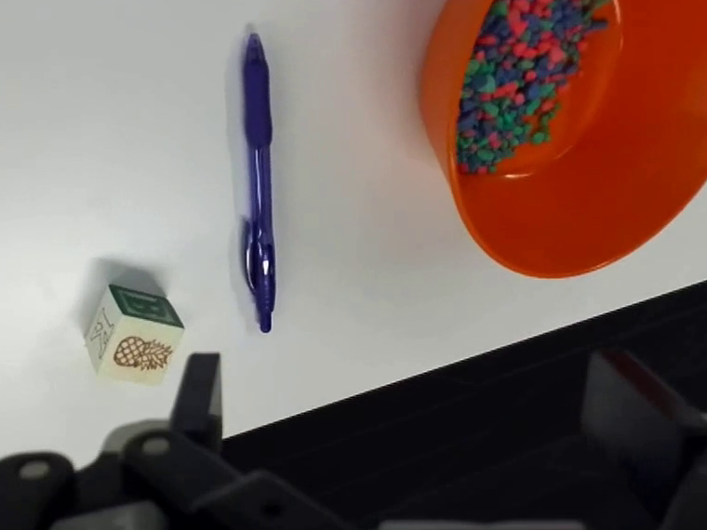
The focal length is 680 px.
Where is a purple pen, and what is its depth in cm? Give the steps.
Position in the image: (259, 167)
Edge pixels: (258, 36), (259, 327)
Apparent size = √((259 − 258)² + (327 − 36)²) = 291 px
Real size ≈ 13.8 cm
Depth = focal length × real size / apparent size = 680 × 13.8 / 291 = 32.2 cm
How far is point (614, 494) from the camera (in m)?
2.101
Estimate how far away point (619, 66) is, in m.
0.355
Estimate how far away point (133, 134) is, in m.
0.280
